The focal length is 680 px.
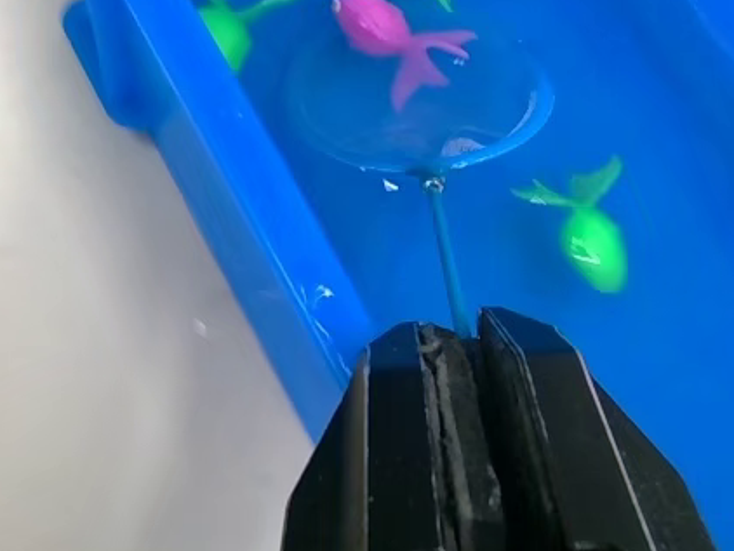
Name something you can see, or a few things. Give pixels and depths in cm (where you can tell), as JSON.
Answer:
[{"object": "pink fish", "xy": [385, 28], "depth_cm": 18.3}, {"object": "net", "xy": [414, 99]}]

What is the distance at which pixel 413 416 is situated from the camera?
0.214 ft

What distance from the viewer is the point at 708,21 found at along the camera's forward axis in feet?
0.72

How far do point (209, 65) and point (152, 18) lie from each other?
0.046 ft

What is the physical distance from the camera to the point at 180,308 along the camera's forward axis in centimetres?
17.1

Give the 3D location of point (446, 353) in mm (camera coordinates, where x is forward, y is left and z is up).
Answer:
(79, -9, -9)

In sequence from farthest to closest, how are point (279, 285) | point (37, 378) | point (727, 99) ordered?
point (727, 99)
point (37, 378)
point (279, 285)

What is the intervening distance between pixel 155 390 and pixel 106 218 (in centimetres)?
4.7

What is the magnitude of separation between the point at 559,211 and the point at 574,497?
139 mm

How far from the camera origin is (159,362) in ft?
0.54

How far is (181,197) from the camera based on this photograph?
181mm

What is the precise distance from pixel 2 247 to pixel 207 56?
84 millimetres

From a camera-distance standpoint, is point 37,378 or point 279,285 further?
point 37,378

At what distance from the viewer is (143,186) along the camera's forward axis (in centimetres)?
18.2

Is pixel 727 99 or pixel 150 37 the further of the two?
pixel 727 99

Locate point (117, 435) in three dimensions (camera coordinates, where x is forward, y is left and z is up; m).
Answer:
(0.156, 0.057, -0.037)

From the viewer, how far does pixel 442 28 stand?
200mm

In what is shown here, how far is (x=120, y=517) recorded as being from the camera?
14.9 centimetres
